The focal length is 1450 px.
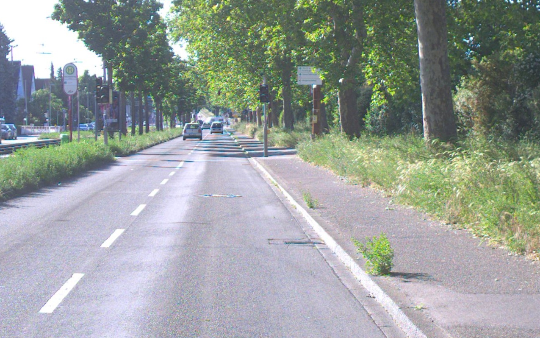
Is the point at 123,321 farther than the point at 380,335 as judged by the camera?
Yes

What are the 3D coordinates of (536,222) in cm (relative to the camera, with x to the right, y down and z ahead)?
(281, 56, 1540)

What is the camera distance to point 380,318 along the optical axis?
11.9 metres

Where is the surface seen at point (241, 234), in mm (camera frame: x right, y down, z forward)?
(-401, 924, 20555)

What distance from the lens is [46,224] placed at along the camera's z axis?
21.9 m

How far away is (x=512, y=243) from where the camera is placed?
53.4ft

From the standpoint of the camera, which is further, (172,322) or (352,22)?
(352,22)

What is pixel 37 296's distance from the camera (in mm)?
13154

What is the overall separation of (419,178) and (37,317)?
1241cm

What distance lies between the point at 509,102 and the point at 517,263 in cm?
3867

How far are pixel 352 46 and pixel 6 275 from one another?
93.8ft

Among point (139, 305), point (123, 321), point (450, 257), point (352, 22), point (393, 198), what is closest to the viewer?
point (123, 321)

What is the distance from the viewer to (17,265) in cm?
1590

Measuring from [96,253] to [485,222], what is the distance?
5.04 meters

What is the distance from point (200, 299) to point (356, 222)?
8.58 meters

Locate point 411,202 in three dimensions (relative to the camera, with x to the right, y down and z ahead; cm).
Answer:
(238, 56, 2450)

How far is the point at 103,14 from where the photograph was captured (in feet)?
241

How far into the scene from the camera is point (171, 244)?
18.8 meters

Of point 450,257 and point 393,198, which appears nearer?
point 450,257

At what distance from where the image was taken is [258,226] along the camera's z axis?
71.6ft

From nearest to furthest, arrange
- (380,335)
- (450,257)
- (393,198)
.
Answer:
(380,335) → (450,257) → (393,198)

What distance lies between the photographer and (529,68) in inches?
1949

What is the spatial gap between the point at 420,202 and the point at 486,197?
4.49 m
